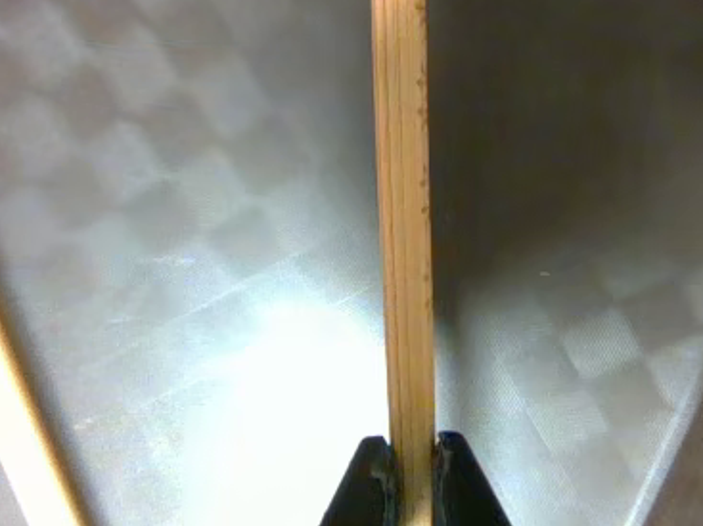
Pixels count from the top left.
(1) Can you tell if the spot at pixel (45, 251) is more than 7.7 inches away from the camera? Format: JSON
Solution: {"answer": false}
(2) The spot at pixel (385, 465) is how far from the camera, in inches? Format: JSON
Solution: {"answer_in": 3.5}
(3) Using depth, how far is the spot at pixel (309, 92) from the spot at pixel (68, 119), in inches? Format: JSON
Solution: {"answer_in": 1.9}
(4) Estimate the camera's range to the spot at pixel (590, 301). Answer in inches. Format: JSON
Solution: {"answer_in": 4.6}
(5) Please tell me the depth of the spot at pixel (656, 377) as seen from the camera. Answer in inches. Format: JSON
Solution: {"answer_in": 4.6}
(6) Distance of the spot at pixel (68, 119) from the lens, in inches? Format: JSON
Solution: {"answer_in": 5.0}
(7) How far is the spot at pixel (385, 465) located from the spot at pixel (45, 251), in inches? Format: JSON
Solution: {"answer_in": 3.5}
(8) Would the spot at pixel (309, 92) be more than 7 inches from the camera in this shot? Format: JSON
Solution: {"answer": false}
